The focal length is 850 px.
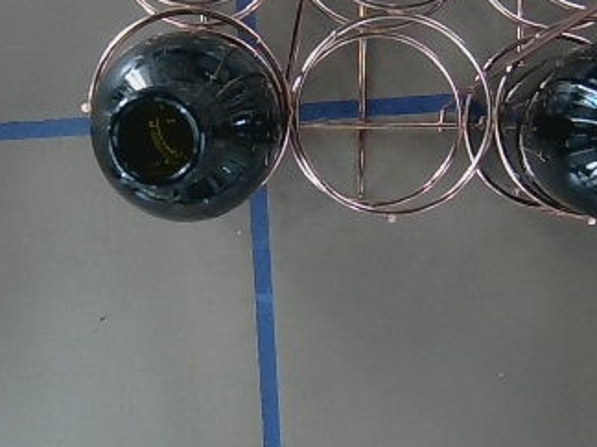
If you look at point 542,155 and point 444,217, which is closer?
point 542,155

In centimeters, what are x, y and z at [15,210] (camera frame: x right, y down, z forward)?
(-15.8, -0.7, 47.5)

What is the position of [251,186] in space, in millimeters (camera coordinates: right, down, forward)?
(-18, -14, 323)

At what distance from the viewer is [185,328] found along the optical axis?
48.4 centimetres

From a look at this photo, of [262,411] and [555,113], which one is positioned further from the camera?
[262,411]

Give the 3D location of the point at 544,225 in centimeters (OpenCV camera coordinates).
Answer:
(14.0, 0.1, 48.6)

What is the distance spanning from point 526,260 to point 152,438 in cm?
23.8

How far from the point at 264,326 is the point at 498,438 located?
0.497 ft

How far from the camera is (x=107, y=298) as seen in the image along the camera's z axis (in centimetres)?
48.1

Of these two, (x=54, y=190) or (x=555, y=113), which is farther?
(x=54, y=190)

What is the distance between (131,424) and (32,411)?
5.7cm

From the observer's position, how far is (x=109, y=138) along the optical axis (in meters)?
0.22

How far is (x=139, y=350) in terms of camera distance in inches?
19.05

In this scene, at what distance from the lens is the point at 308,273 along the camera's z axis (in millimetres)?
483

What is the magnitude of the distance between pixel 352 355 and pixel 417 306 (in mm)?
47

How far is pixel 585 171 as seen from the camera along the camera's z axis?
12.44 inches

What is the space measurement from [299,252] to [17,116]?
17.4cm

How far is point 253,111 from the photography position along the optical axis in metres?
0.31

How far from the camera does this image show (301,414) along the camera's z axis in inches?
19.30

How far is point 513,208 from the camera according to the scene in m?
0.48
